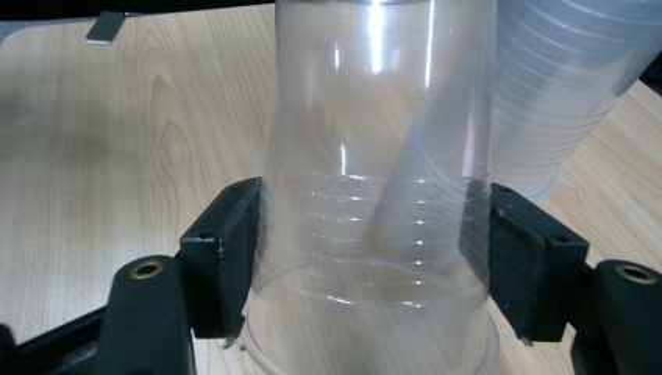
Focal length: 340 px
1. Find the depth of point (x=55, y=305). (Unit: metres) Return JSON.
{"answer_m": 0.183}
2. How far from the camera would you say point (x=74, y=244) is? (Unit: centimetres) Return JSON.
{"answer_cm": 20.3}
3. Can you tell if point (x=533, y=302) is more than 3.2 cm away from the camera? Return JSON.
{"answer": true}
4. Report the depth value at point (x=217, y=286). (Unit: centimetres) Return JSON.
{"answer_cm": 6.8}
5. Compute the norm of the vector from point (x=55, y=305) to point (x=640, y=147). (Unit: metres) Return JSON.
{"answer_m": 0.462}
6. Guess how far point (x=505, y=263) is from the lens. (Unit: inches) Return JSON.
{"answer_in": 3.1}
